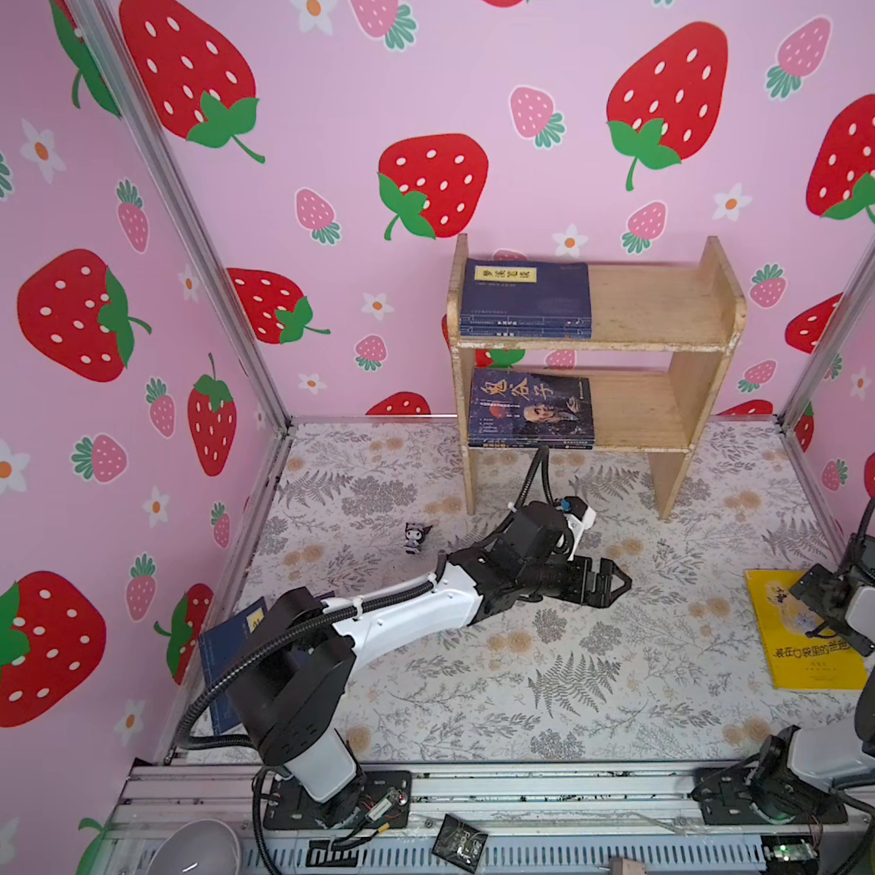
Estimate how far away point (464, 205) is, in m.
0.913
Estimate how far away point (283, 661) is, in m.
0.482
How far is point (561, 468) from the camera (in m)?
1.153
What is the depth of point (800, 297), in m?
1.049
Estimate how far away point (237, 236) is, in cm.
94.3
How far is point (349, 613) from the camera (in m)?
0.490
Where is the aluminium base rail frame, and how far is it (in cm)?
(634, 817), 74.5 cm
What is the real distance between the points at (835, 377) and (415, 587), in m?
1.023
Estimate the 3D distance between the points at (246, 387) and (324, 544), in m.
0.401
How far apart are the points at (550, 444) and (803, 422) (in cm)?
71.4
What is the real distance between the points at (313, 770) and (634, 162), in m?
0.967
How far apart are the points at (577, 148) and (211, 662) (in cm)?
102.0
